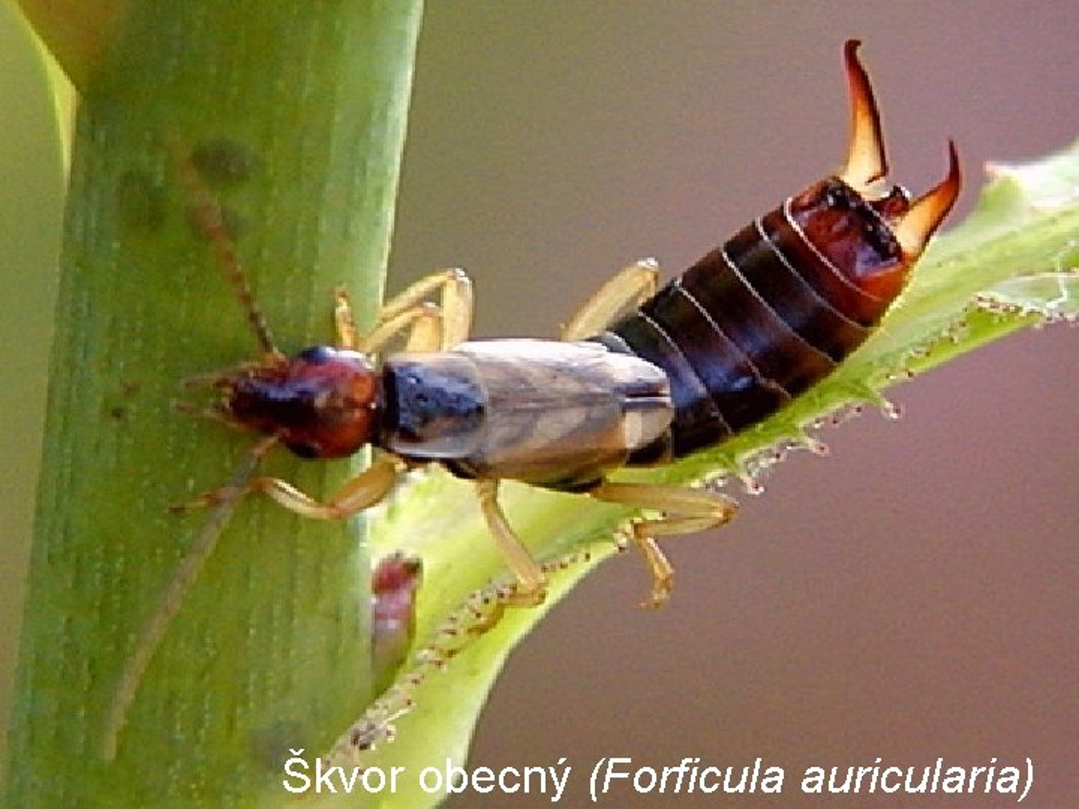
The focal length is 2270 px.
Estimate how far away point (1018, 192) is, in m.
0.04
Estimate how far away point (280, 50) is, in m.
0.03
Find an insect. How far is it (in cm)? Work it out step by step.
Position in the image: (585, 376)
Opposite edges: (195, 502), (944, 214)
Apparent size = √((944 − 195)² + (502 − 214)²) = 802 px
Real size ≈ 1.5 cm
Depth = focal length × real size / apparent size = 2270 × 1.5 / 802 = 4.2 cm
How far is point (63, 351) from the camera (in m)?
0.03
